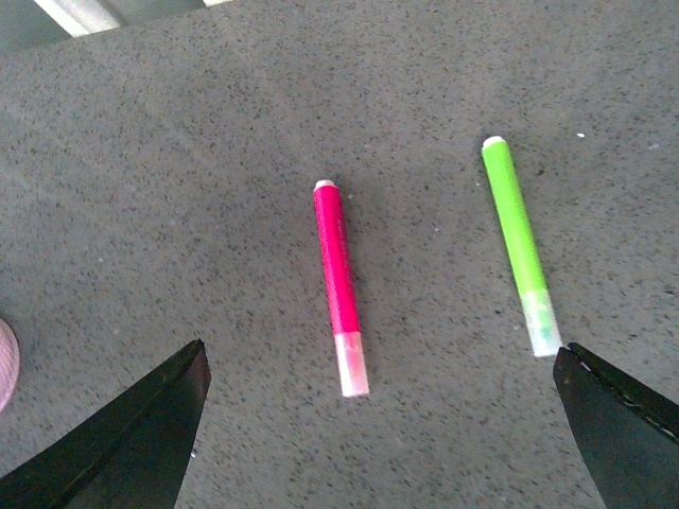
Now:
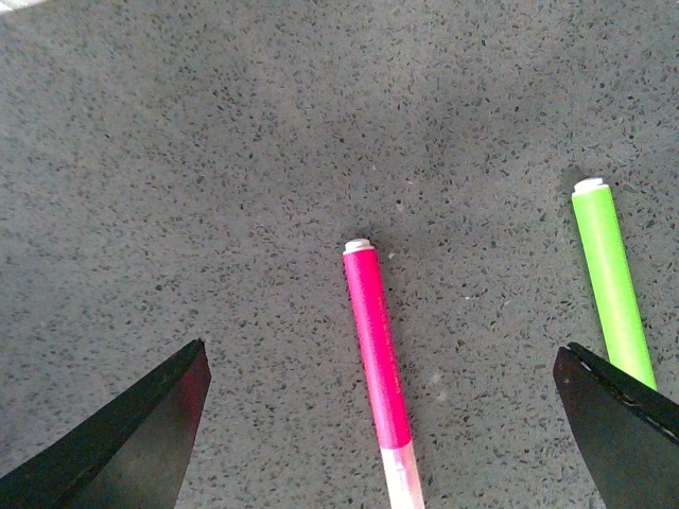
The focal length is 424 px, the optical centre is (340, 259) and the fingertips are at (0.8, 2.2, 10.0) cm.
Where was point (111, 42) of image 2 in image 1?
[158, 54]
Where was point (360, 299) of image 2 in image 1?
[323, 221]
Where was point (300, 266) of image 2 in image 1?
[282, 205]
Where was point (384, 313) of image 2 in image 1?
[342, 233]
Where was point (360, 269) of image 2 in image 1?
[324, 199]
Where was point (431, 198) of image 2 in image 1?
[381, 156]
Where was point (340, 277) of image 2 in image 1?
[311, 212]
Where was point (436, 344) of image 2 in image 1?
[382, 260]
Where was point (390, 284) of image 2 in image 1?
[349, 217]
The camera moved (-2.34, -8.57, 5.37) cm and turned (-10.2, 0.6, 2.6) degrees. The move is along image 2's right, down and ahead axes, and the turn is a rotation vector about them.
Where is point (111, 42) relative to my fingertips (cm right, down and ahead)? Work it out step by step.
Match in image 1: (158, 54)
Lens distortion: small
Without the rotation = (158, 54) rotated by (10.2, -0.6, -2.6) degrees = (120, -40)
Disparity in y = -40 - 42 = -82 px
Pixels from centre = -40 - 259 = -299 px
Depth = (focal length · move down - pixels from centre · move ahead) / disparity = (424 · (-8.57) - (-299) · 5.37) / (-82) = (-3633.68 - (-1605.63)) / (-82) = -2028.05 / (-82) = 24.7 cm
Right of the camera ≈ -13.5 cm
Down from the camera ≈ -12.9 cm
From the fingertips = (right, down, depth) - fingertips = (-13.5, -12.9, 24.7) - (0.8, 2.2, 10.0) = (-14.3, -15.1, 14.7) cm
If I closed now, would that point be between the fingertips? no
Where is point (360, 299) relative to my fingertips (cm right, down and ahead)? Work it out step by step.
Match in image 1: (323, 221)
Lens distortion: small
Without the rotation = (323, 221) rotated by (10.2, -0.6, -2.6) degrees = (314, 144)
Disparity in y = 144 - 299 = -155 px
Pixels from centre = 144 - 259 = -115 px
Depth = (focal length · move down - pixels from centre · move ahead) / disparity = (424 · (-8.57) - (-115) · 5.37) / (-155) = (-3633.68 - (-617.55)) / (-155) = -3016.13 / (-155) = 19.5 cm
Right of the camera = (x - centre x) · depth / focal length = (360 - 340) · 19.5 / 424 = 0.9 cm
Down from the camera = (y - centre y) · depth / focal length = (299 - 259) · 19.5 / 424 = 1.8 cm
From the fingertips = (right, down, depth) - fingertips = (0.9, 1.8, 19.5) - (0.8, 2.2, 10.0) = (0.1, -0.4, 9.5) cm
If I closed now, would that point be between the fingertips? no
